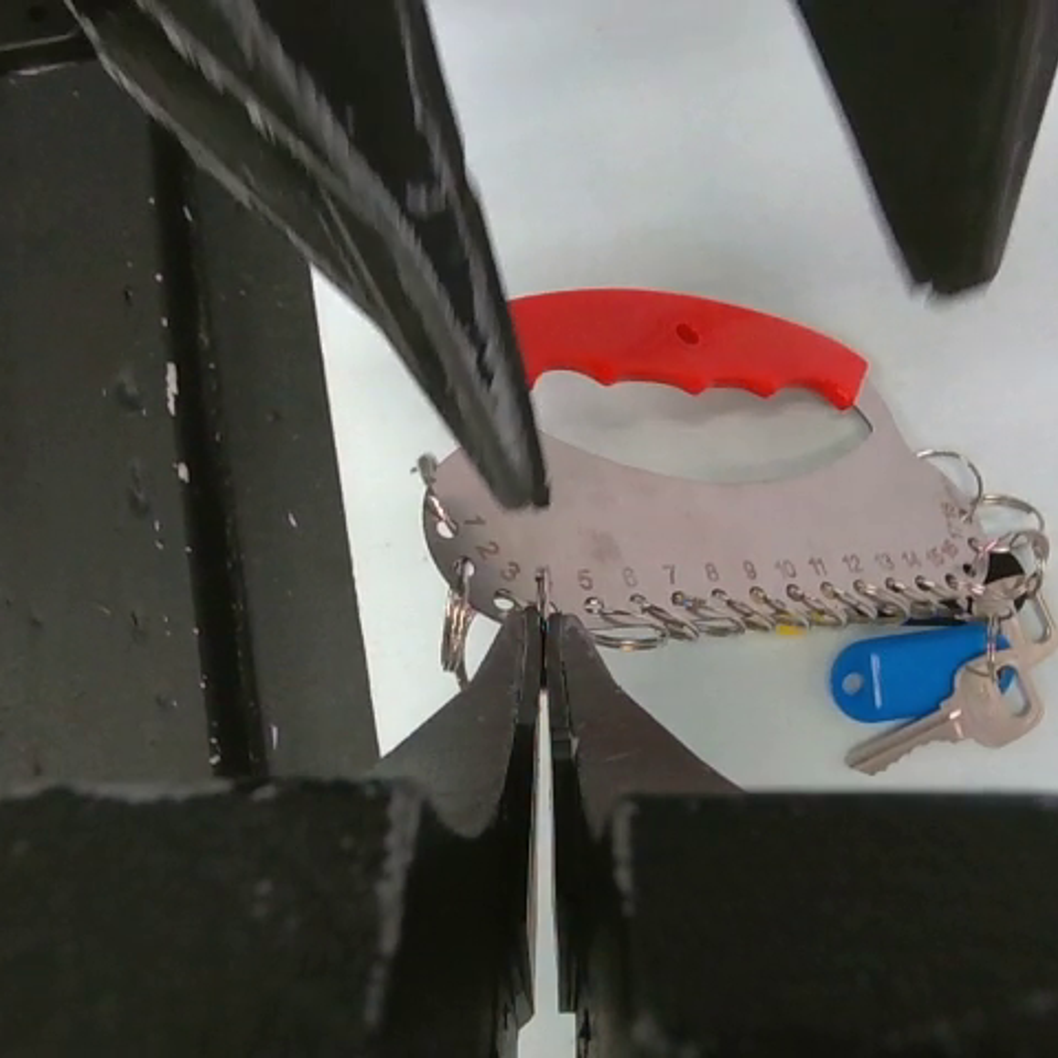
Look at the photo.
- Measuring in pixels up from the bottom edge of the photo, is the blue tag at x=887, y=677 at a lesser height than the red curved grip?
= yes
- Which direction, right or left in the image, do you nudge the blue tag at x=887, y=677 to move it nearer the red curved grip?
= left
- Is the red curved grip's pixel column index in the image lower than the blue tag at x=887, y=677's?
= yes
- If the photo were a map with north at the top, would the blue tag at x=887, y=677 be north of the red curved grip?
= no
